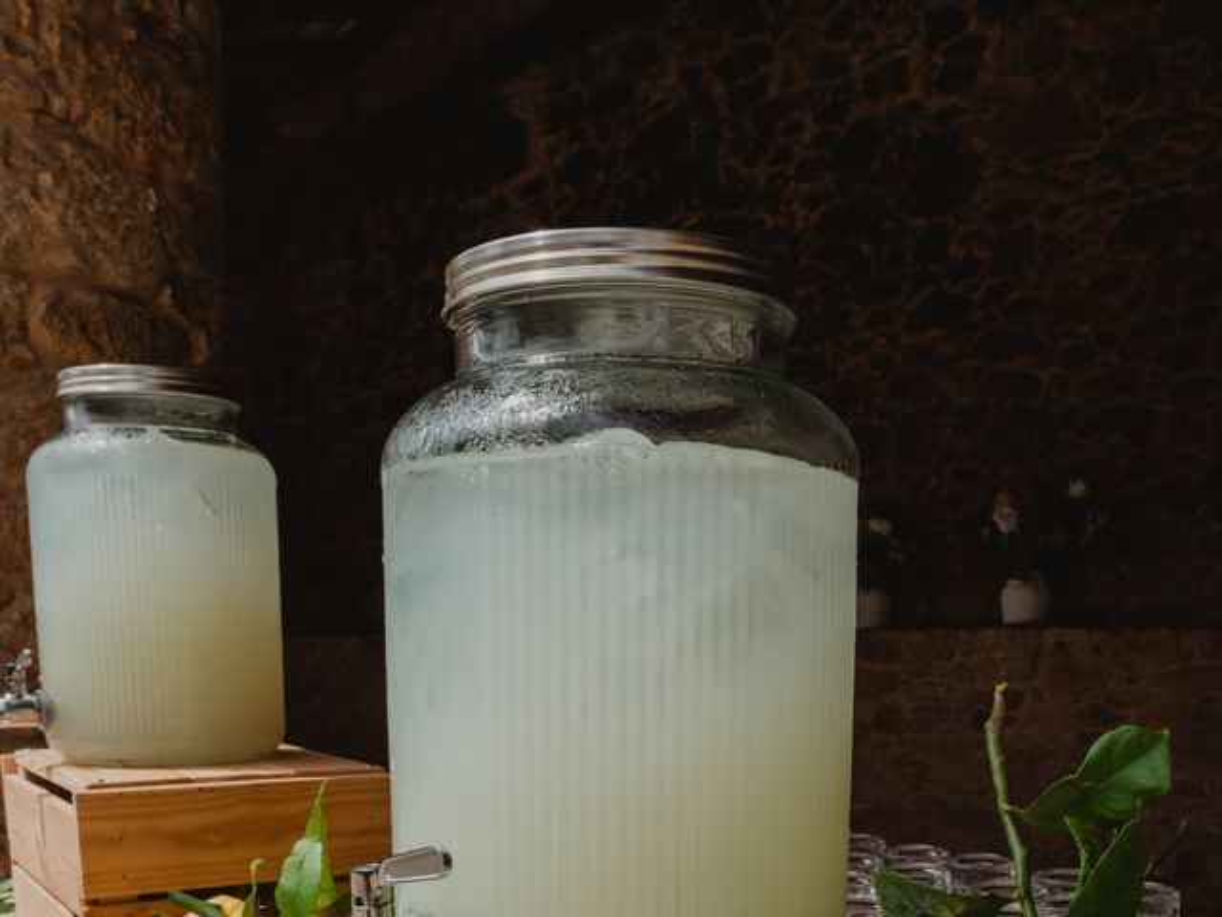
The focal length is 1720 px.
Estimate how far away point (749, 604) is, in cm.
67.7
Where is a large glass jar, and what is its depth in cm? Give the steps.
Position in the image: (153, 575)
Opposite edges: (134, 365), (176, 763)
Apparent span = √((176 − 134)² + (763 − 365)²) = 400 px
Physical span ≈ 24.1 cm
Distance from the camera = focal length × physical span ÷ apparent span = 1720 × 24.1 ÷ 400 = 103.6 cm
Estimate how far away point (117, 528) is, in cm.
101.6
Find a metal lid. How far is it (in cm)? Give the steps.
Position in the image: (602, 262)
Opposite edges: (445, 270), (762, 262)
Apparent span = √((762 − 445)² + (270 − 262)²) = 317 px
Physical span ≈ 12.6 cm
Distance from the camera = focal length × physical span ÷ apparent span = 1720 × 12.6 ÷ 317 = 68.4 cm
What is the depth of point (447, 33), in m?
4.376
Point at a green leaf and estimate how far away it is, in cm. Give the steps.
Position in the image: (1108, 782)
Opposite edges: (1030, 824), (1169, 746)
Apparent span = √((1169 − 1030)² + (824 − 746)²) = 159 px
Physical span ≈ 6.4 cm
Distance from the camera = focal length × physical span ÷ apparent span = 1720 × 6.4 ÷ 159 = 69.2 cm
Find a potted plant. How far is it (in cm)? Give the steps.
Position in the image: (1037, 543)
Opposite edges: (1003, 621), (1074, 478)
Apparent span = √((1074 − 1003)² + (621 − 478)²) = 160 px
Physical span ≈ 34.0 cm
Distance from the camera = focal length × physical span ÷ apparent span = 1720 × 34.0 ÷ 160 = 365.5 cm
